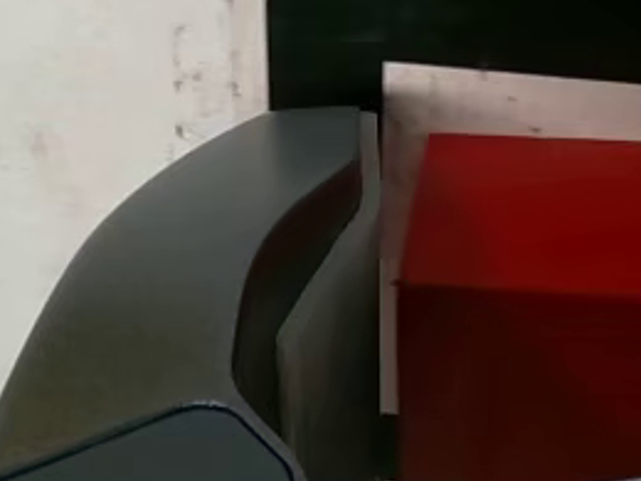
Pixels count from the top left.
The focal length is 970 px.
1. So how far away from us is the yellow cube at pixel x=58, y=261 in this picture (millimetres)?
I can't see the yellow cube here.
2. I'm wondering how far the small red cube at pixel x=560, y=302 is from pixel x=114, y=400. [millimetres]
56 mm
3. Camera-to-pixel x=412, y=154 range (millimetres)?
151 mm
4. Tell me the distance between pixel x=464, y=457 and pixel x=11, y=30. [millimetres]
95 mm
